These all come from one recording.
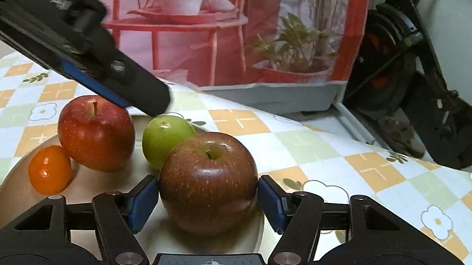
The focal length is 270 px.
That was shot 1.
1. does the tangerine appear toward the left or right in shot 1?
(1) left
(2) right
1
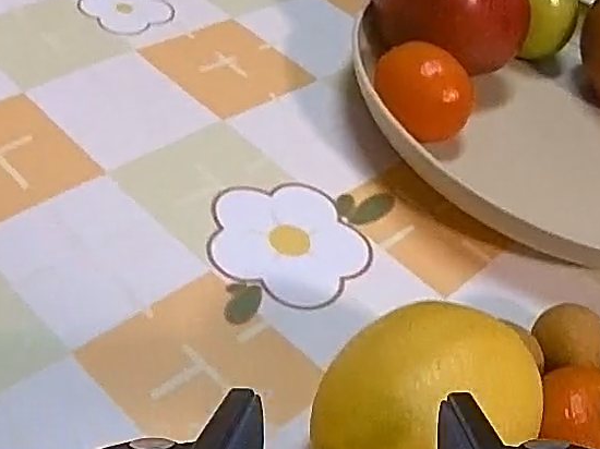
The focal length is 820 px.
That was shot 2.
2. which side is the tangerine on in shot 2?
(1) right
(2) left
1
